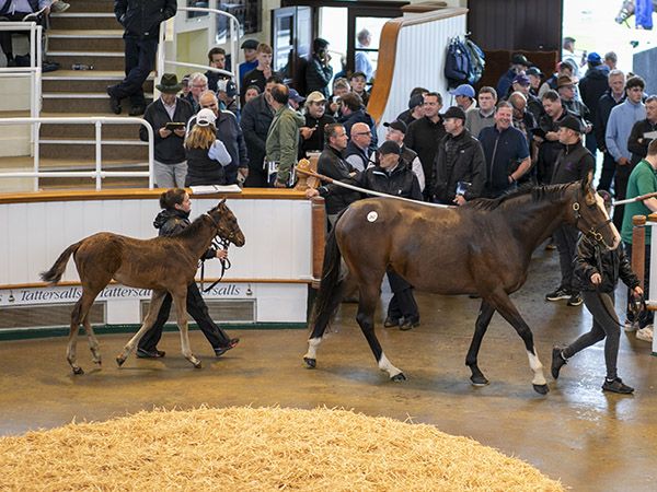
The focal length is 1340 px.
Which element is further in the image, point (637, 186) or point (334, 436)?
point (637, 186)

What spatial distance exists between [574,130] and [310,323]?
302 centimetres

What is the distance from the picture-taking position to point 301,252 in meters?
12.1

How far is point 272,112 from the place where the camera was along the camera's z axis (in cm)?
1409

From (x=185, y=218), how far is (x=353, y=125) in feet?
9.30

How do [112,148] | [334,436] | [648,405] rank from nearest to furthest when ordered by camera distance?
1. [334,436]
2. [648,405]
3. [112,148]

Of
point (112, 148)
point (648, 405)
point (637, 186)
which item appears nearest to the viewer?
point (648, 405)

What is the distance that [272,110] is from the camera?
46.2 ft

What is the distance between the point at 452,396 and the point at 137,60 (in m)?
6.78

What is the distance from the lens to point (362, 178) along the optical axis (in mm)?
12102

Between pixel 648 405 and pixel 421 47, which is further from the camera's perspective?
pixel 421 47

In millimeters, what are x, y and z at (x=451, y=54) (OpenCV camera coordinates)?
(1669, -2604, 18219)

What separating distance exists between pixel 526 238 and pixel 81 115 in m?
6.67

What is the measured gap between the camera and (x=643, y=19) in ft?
68.7

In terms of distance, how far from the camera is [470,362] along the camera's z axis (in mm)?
10414

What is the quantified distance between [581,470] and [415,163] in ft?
16.5

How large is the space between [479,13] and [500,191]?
394 inches

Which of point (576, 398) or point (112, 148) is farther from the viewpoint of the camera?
point (112, 148)

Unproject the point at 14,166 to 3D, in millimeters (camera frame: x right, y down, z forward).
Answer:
(-3258, -824, 13961)

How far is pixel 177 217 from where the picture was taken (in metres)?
11.0

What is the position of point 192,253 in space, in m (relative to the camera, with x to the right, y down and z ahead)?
(-1.10, 0.06, 10.83)

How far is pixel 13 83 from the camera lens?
49.2 ft

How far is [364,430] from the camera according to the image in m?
8.48
